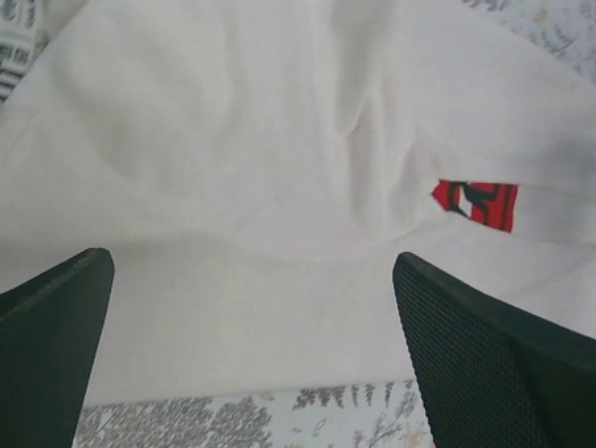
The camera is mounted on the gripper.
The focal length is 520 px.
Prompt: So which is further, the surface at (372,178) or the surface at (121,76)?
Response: The surface at (372,178)

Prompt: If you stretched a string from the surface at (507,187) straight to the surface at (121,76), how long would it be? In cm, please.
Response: 32.1 centimeters

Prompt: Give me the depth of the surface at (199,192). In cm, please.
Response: 23.9 centimeters

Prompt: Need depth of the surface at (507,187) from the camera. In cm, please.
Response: 42.1 centimeters

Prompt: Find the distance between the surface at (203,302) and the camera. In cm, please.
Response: 24.6 centimeters

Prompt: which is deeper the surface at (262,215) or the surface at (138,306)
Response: The surface at (262,215)

